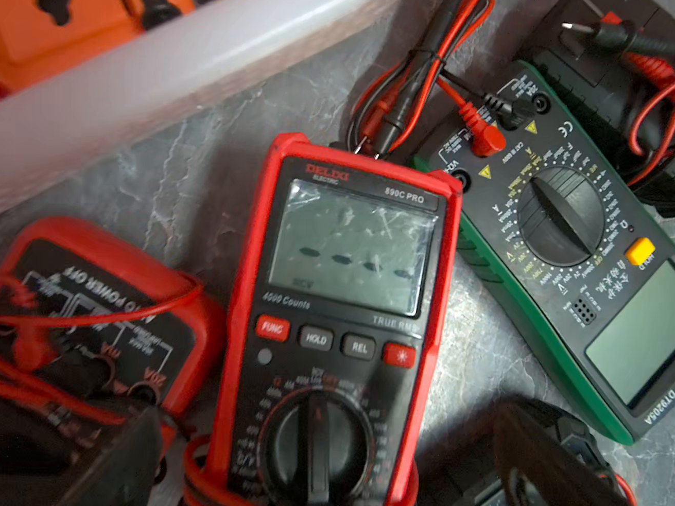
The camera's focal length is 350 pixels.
gripper proximity winner the leads at <204, 503> vs the basket at <154, 72>: The leads.
the orange multimeter at <49, 3> lateral side vs the fingertips: Left.
lateral correction for the leads-draped red multimeter at <49, 350>: Left.
the orange multimeter at <49, 3> ahead of fingertips along the approach axis: 72 mm.
Wrist camera up/down from the tool axis toward the orange multimeter at <49, 3>: Up.
